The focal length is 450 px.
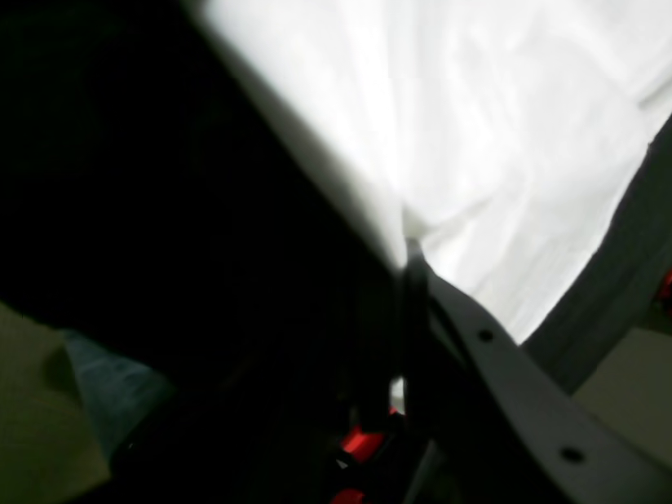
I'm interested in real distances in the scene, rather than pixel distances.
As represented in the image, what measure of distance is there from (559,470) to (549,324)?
289 mm

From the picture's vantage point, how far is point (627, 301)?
0.413m

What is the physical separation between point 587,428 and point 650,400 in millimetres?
1764

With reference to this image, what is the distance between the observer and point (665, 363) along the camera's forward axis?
144.1 cm

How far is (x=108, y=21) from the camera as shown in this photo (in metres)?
0.088

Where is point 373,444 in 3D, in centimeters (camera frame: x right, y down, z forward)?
(1.9, 9.2, 20.9)

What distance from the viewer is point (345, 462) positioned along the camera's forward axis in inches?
8.17

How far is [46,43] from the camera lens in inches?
3.36

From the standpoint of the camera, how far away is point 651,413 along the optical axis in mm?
1366

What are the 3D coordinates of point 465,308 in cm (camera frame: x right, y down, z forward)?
(2.6, 1.1, 8.6)

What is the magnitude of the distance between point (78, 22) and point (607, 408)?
179.1cm

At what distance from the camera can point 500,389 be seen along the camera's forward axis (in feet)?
0.211

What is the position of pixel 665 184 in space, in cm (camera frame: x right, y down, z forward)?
(24.7, -5.1, 30.7)

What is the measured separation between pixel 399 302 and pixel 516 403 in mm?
41

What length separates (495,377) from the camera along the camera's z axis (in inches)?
2.63

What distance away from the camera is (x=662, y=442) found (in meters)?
1.295
